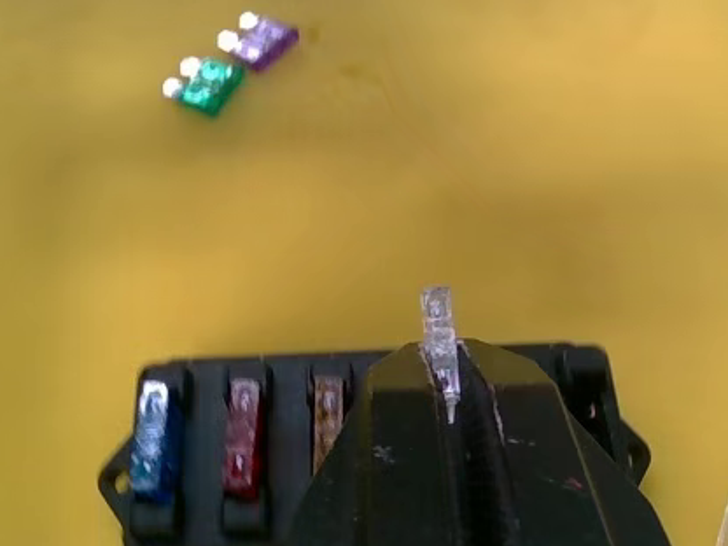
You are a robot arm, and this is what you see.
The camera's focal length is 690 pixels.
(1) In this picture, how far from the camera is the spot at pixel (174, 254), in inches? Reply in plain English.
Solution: In this image, the depth of the spot at pixel (174, 254) is roughly 6.3 in.
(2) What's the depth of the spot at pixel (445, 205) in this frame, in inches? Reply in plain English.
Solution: Along the camera's viewing axis, the spot at pixel (445, 205) is 6.6 in out.
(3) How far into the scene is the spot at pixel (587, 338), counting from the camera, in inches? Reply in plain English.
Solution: The spot at pixel (587, 338) has a depth from the camera of 5.9 in.
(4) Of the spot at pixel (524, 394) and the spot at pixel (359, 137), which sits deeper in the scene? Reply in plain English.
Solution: Of the two, the spot at pixel (524, 394) and the spot at pixel (359, 137), the farther is the spot at pixel (359, 137).
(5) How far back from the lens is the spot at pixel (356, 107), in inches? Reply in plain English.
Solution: The distance from the camera to the spot at pixel (356, 107) comes out to 7.2 in.
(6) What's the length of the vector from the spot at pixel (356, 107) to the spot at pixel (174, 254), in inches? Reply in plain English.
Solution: Measured in 3D, the distance from the spot at pixel (356, 107) to the spot at pixel (174, 254) is 2.4 in.
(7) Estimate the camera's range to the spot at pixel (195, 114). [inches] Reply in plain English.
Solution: The distance between the lens and the spot at pixel (195, 114) is 7.1 in.
